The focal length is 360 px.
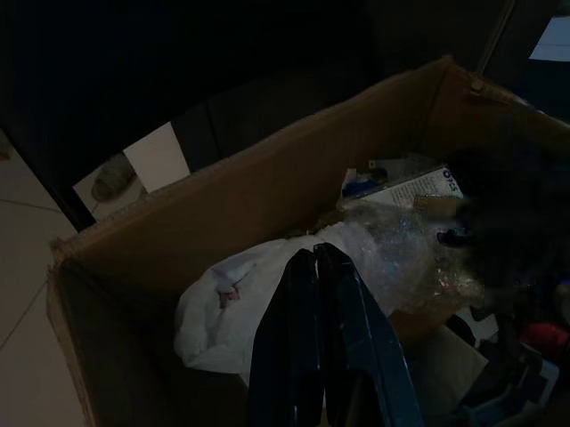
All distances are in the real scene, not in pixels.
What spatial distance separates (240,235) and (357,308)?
292mm

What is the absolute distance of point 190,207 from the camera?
293 millimetres

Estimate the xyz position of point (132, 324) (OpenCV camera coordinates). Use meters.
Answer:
(-0.145, 0.104, 0.335)

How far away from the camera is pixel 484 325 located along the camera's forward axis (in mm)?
354

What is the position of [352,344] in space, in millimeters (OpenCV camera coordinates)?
(12, 25, 67)

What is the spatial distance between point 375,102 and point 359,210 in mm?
106

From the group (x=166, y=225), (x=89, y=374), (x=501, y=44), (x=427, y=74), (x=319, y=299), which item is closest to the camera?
(x=319, y=299)

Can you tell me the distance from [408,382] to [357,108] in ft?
1.01

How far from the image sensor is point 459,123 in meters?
0.41

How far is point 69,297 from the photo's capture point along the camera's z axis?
24.0 cm

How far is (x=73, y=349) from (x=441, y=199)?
0.30 meters

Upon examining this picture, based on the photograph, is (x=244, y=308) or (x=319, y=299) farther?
(x=244, y=308)

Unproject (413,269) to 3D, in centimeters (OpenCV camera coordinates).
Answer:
(10.6, 4.9, 30.9)

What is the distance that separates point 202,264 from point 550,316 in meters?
0.32

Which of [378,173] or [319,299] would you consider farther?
[378,173]

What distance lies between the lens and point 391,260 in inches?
12.07

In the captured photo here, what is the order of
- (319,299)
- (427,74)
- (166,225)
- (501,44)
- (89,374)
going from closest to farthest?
(319,299)
(89,374)
(166,225)
(427,74)
(501,44)

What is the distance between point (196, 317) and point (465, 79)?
1.178 feet

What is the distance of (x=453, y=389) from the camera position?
327mm

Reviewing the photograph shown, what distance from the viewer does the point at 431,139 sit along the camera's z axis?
1.453ft

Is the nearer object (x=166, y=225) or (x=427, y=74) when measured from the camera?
(x=166, y=225)

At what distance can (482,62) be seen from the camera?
488 millimetres

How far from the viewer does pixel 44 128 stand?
1.013 feet
